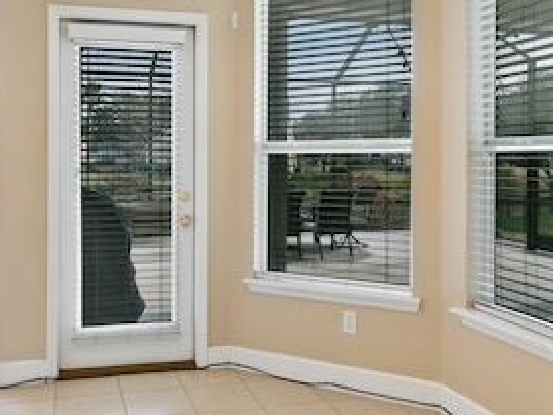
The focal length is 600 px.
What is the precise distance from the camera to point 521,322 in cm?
280

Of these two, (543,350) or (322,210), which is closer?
(543,350)

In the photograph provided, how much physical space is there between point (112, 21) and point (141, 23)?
0.17m

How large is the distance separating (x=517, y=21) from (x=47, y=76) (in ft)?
7.92

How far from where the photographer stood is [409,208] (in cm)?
330

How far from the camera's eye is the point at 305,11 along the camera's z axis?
3.43m

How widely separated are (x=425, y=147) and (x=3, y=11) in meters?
2.42

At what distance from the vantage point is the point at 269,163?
360cm

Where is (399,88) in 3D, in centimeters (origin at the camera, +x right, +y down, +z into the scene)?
(63, -64, 327)

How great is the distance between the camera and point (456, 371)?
10.4ft

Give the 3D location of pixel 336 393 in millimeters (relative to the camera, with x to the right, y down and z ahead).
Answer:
(305, 1012, 3461)

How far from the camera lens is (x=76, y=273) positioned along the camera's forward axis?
346 cm

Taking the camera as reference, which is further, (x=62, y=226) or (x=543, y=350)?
(x=62, y=226)

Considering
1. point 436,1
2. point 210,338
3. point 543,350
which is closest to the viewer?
point 543,350

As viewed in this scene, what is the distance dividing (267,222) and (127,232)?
33.4 inches

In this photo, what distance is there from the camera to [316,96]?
345 cm

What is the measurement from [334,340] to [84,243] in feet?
5.08

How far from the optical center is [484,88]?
2.95 m

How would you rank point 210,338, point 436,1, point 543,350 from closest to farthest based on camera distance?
point 543,350, point 436,1, point 210,338

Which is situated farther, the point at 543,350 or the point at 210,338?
the point at 210,338

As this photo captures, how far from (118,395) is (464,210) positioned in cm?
204

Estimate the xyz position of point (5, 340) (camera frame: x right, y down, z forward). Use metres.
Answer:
(-1.54, 0.75, 3.29)

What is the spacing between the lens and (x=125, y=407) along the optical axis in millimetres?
3119
